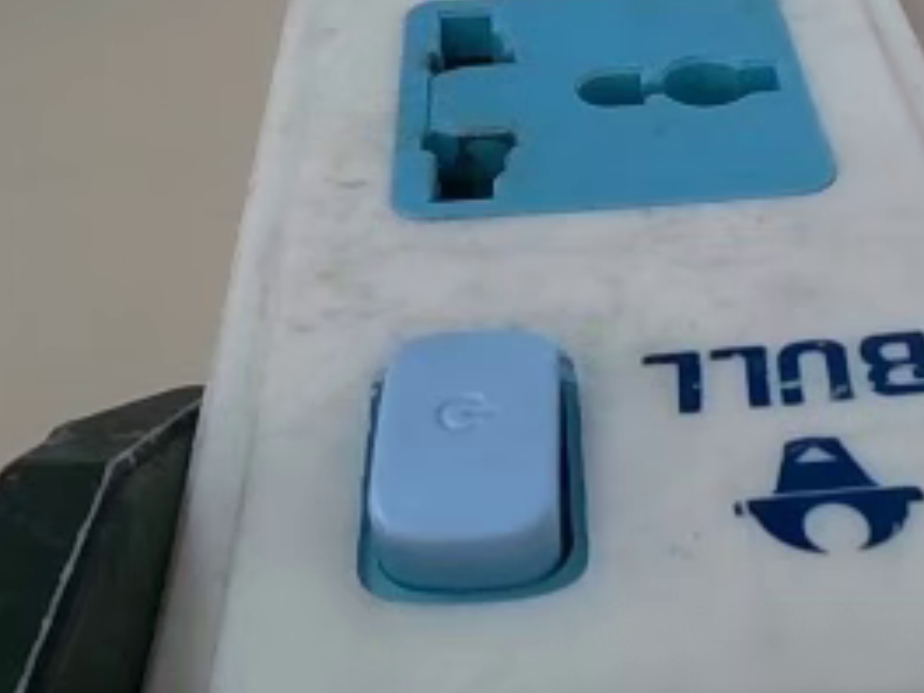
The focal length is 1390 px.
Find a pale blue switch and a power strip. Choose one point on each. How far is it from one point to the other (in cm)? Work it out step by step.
Pale blue switch: pixel (463, 456), depth ~ 7.6 cm
Power strip: pixel (666, 596), depth ~ 7.3 cm
Gap across the image ~ 1.3 cm
Depth gap = 7.6 - 7.3 = 0.3 cm
Distance = sqrt(gap across the image**2 + depth gap**2) = sqrt(1.3**2 + 0.3**2) = 1.3 cm
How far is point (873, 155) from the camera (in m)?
0.10
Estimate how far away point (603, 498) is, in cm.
7.8
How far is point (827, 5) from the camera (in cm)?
12.2
